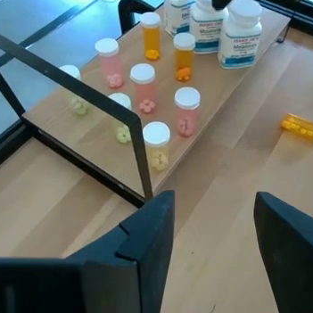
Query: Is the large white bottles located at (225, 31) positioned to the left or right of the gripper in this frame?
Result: right
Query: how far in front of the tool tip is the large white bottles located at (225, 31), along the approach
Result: approx. 32.3 cm
